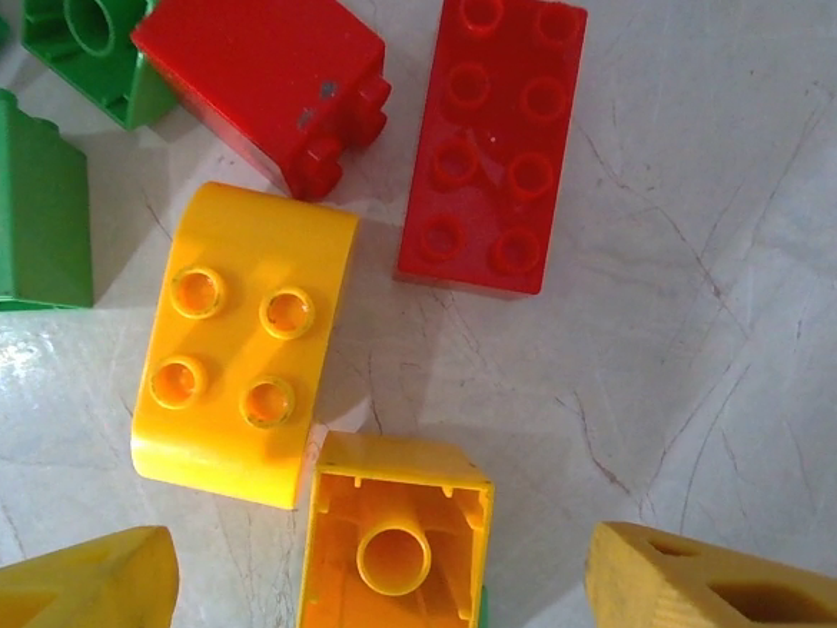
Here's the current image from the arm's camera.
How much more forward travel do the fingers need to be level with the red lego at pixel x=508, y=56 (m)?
0.066 metres
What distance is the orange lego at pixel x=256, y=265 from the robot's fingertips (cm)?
5.5 centimetres
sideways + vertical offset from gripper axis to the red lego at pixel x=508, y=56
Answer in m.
right: 0.027 metres and up: 0.075 metres
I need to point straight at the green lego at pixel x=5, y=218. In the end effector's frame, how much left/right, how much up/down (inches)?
left: 2.8 inches and up: 1.9 inches
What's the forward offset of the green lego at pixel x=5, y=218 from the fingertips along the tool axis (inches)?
1.5 inches
